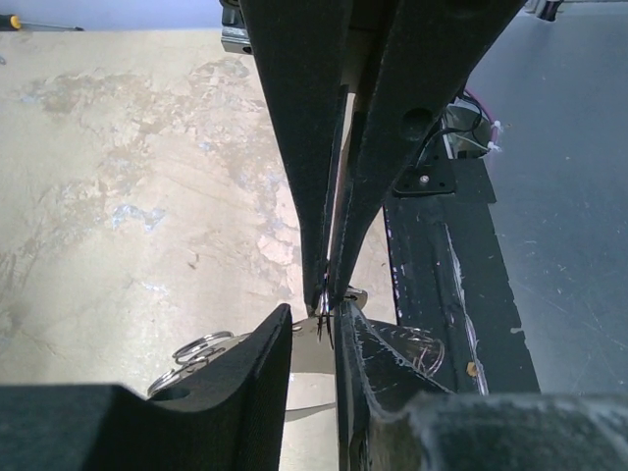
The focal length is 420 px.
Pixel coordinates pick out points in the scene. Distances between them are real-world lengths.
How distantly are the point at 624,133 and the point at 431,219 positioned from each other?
295 millimetres

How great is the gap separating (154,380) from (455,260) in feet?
0.98

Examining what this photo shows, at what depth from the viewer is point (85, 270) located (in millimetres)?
430

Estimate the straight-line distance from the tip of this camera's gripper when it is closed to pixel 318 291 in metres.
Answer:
0.008

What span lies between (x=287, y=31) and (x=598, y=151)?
0.54 m

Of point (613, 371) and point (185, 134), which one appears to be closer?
point (613, 371)

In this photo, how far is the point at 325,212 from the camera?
120 millimetres

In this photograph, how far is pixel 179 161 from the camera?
0.51m

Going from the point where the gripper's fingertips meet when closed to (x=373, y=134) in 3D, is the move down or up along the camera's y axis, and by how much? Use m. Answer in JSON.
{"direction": "up", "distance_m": 0.049}

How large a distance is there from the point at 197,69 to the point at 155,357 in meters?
0.41

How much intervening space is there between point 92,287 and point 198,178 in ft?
0.53

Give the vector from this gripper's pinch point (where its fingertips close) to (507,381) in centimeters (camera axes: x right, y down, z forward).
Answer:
(16.4, 9.9, 20.0)

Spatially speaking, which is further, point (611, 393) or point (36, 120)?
point (36, 120)

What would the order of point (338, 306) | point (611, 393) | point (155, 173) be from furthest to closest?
point (155, 173)
point (611, 393)
point (338, 306)

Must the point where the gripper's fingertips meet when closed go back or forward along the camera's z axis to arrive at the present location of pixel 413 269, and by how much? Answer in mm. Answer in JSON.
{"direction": "forward", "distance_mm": 266}

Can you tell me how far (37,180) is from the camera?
497 mm

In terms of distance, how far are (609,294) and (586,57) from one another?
1.298 ft

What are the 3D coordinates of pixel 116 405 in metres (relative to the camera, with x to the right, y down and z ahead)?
(-0.016, 0.014, 0.035)

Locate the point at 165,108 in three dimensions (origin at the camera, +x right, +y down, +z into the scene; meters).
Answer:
(-0.191, -0.164, 0.559)

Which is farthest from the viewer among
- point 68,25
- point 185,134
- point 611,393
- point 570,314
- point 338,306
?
point 68,25

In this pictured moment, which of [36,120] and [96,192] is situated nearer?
[96,192]

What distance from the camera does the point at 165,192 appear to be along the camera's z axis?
481 mm

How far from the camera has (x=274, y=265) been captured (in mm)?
425

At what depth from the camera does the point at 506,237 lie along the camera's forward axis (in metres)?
0.43

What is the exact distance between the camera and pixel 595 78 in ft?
1.85

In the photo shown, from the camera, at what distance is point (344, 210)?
0.12 m

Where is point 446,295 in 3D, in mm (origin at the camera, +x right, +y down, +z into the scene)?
(128, 58, 395)
